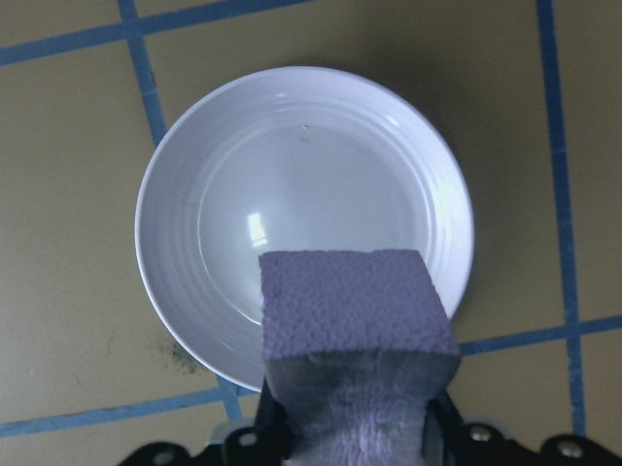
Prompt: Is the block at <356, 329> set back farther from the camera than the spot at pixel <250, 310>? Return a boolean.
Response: False

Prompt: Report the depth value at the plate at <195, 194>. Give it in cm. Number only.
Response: 27.3

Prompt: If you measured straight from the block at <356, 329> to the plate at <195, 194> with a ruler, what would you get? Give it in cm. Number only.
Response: 17.5

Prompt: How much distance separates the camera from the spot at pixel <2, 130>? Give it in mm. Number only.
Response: 276

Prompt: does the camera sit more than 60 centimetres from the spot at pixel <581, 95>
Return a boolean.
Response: False

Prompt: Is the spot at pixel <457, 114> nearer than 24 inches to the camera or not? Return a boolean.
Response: True

